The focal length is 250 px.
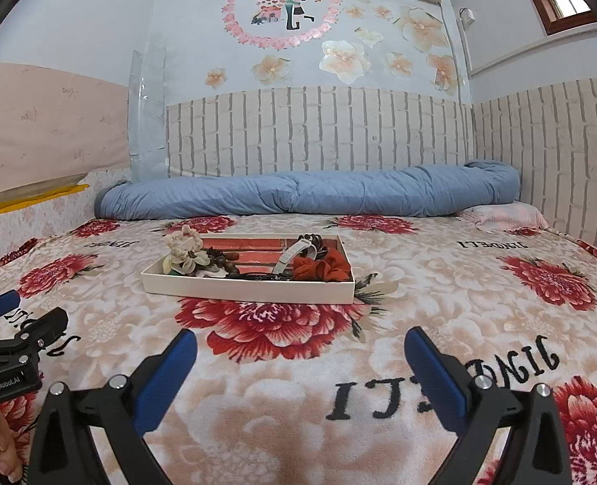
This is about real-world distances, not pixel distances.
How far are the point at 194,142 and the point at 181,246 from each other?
114.4cm

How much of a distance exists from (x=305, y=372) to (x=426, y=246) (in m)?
0.451

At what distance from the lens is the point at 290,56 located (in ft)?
3.653

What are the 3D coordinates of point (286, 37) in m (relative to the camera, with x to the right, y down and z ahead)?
(-0.070, -1.156, 1.074)

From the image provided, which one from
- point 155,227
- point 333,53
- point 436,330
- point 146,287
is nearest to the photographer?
point 436,330

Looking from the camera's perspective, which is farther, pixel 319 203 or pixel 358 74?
pixel 358 74

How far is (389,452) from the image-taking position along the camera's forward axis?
0.121 m

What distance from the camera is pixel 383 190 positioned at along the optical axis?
886mm

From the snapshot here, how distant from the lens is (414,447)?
120 millimetres

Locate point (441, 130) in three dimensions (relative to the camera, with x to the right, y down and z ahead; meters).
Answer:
(0.810, -0.650, 1.174)

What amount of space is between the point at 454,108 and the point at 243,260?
1.461 m

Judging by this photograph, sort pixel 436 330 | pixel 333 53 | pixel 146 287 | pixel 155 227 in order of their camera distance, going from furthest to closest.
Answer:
pixel 333 53
pixel 155 227
pixel 146 287
pixel 436 330

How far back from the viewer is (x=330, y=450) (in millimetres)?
129

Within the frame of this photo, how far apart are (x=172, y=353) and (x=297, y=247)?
12.64 inches

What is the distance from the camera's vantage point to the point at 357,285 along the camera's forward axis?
1.292 feet

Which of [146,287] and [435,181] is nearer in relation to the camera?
[146,287]

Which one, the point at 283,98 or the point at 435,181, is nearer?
the point at 435,181

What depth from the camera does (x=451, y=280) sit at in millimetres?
372

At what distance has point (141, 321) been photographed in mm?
280

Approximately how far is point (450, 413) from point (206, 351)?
24.3 cm

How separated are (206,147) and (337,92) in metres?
0.778

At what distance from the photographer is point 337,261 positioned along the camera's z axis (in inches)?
14.24

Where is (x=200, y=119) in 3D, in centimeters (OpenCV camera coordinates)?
(-55.2, -70.1, 123.6)
